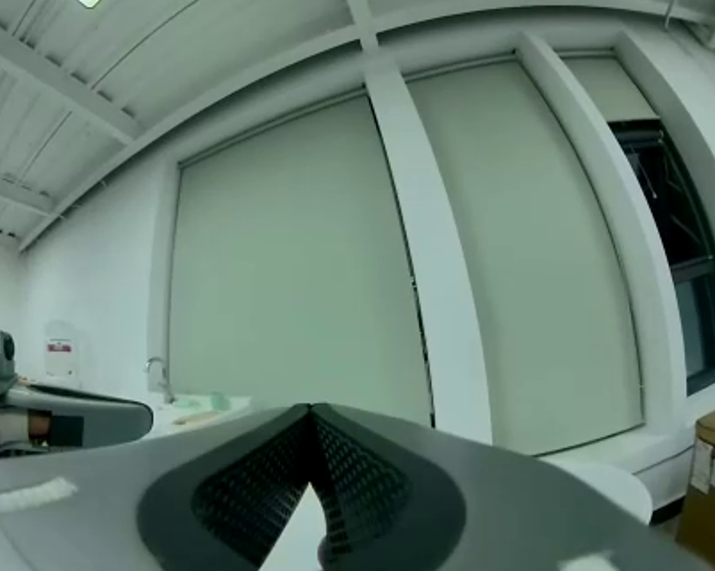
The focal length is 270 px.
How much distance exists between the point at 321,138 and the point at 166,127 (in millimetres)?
1181

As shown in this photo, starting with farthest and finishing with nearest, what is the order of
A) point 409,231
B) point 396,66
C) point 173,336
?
1. point 173,336
2. point 396,66
3. point 409,231

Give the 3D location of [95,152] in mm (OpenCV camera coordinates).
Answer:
(-2297, -1204, 1571)

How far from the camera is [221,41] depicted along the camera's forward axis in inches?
45.58

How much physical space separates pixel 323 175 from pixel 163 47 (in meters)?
1.35

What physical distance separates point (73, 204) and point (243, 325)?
2.81m

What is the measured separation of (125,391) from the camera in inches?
50.30

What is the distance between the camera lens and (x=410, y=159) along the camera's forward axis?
1171mm

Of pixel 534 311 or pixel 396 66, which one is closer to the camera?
pixel 534 311

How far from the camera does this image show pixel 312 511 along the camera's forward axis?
2.587 feet

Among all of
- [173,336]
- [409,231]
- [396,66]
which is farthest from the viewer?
[173,336]

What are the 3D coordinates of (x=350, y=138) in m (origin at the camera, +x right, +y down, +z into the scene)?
(-0.023, -0.837, 1.423)

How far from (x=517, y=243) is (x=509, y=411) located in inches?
27.55

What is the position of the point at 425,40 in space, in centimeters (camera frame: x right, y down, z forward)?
(43.5, -137.6, 121.2)

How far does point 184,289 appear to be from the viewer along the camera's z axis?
1492mm

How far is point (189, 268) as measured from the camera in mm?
1511

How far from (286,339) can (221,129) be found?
1.47m

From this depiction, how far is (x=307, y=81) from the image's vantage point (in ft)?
4.43

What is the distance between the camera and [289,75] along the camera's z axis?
1.40m

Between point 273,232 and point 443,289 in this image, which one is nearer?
point 443,289

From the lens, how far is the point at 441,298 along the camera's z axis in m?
1.04

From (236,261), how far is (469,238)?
1227 millimetres

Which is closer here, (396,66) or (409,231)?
(409,231)
